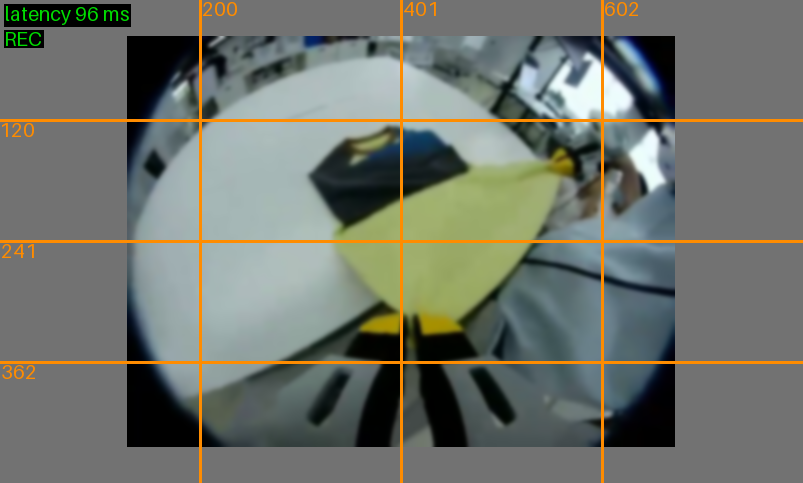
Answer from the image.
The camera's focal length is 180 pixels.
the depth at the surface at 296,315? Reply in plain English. Looks like 23.1 cm.
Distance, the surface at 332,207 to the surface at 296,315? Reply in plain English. I get 19.8 cm.
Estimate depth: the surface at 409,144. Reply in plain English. 39.5 cm or so.
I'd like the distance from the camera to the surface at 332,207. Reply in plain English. Looks like 30.7 cm.
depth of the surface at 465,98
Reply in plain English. About 61.4 cm from the camera.
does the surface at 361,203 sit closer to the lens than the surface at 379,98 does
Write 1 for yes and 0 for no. 1
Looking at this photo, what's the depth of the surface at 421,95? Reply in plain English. 54.1 cm from the camera.
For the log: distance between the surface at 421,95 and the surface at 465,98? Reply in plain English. approx 23.3 cm
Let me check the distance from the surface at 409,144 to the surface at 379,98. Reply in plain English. Approximately 28.8 cm.
